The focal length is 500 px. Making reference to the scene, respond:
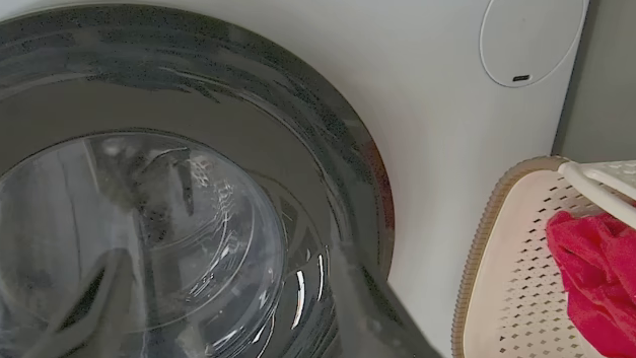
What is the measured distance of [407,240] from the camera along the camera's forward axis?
21.02 inches

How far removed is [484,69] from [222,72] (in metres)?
0.265

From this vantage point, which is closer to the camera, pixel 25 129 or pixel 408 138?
pixel 25 129

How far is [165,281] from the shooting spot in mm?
491

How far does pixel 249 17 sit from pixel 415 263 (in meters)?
0.304

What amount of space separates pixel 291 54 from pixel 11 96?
0.203m

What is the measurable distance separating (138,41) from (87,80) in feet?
0.150

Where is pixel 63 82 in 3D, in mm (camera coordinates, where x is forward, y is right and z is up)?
(325, -176, 68)

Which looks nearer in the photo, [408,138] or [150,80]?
[150,80]

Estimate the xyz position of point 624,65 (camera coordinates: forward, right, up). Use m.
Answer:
(0.520, 0.279, 0.104)

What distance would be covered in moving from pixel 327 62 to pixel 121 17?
181 mm

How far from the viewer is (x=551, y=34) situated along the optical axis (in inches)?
20.66

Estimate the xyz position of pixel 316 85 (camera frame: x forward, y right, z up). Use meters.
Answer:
(0.405, -0.003, 0.074)

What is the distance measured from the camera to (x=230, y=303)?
0.511 m

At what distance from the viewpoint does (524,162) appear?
0.447 meters

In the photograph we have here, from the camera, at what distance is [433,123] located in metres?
0.505

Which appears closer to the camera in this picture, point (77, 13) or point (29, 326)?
point (77, 13)

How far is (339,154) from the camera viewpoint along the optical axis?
1.458ft

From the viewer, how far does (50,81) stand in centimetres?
32.2

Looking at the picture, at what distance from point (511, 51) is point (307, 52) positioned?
0.678 ft

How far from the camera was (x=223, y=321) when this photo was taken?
20.47 inches
